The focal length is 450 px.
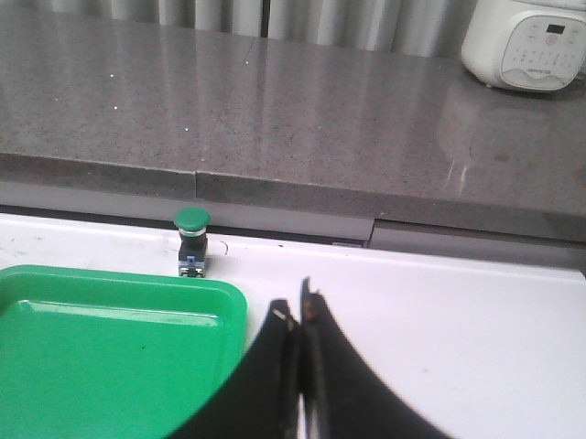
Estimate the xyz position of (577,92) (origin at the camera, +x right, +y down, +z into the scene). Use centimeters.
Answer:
(59.6, -24.1, 94.3)

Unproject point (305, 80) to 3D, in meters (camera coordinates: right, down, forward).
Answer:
(0.028, -0.237, 0.837)

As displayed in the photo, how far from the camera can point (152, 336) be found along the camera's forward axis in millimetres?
443

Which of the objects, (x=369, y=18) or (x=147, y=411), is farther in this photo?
(x=369, y=18)

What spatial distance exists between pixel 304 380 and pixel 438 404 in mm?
372

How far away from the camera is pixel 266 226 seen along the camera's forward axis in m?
0.59

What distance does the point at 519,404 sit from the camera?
42.5 centimetres

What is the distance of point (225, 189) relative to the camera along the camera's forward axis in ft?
1.78

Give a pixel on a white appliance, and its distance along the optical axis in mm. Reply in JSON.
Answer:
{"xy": [526, 41], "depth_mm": 800}

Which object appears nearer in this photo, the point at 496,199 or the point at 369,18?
the point at 496,199

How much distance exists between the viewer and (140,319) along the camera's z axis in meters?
0.46

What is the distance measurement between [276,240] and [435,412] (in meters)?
0.28

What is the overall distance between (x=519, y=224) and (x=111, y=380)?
480 mm

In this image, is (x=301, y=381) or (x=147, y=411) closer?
(x=301, y=381)

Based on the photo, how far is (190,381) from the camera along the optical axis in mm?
407

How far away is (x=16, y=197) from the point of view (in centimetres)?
57.1

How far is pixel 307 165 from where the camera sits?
0.57m

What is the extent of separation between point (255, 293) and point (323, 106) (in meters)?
0.36
